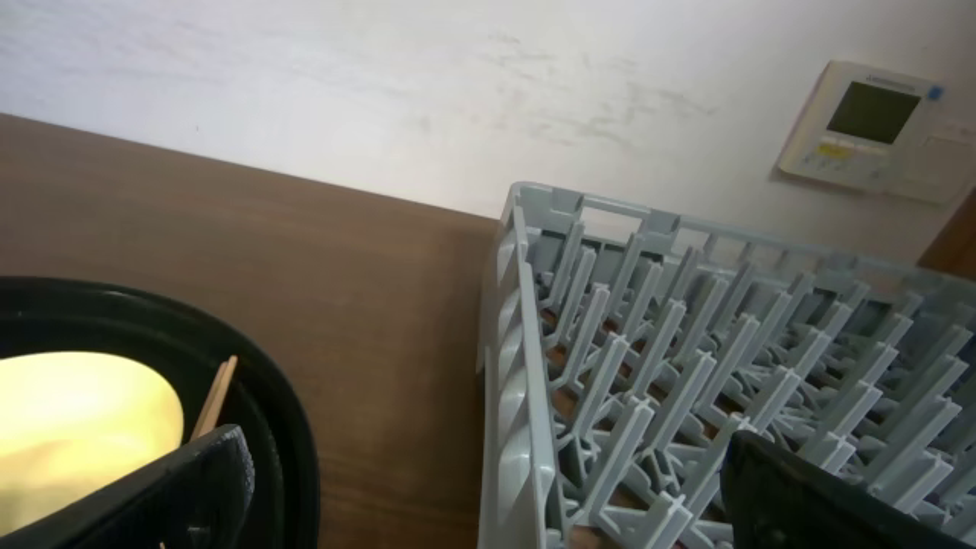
[request] The chopstick at (224, 372) left of the gripper? (Y/N)
[reply] Y
[request] How much further along its pointing direction must the tool tip go to reach the level of the chopstick at (224, 372) (inches)? Leave out the unit.
[reply] 6.8
